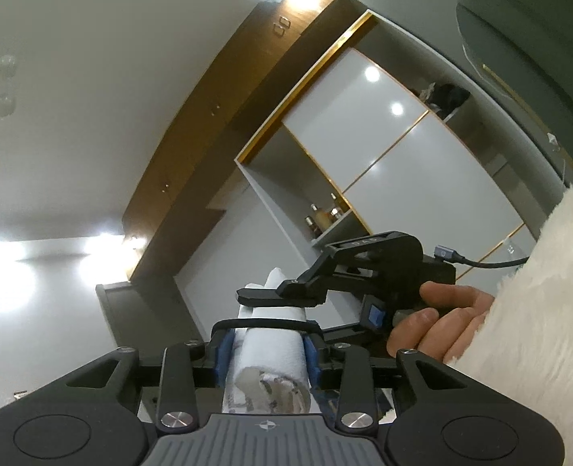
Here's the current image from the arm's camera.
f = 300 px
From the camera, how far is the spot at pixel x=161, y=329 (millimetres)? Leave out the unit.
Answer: 2401
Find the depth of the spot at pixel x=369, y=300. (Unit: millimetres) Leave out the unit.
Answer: 198
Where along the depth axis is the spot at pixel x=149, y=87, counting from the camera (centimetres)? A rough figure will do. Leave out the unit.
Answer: 171
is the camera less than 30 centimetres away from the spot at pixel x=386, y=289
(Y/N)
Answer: Y.
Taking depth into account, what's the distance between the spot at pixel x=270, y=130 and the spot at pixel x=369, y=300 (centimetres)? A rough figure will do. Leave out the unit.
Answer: 154
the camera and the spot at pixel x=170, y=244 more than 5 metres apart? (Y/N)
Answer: N.
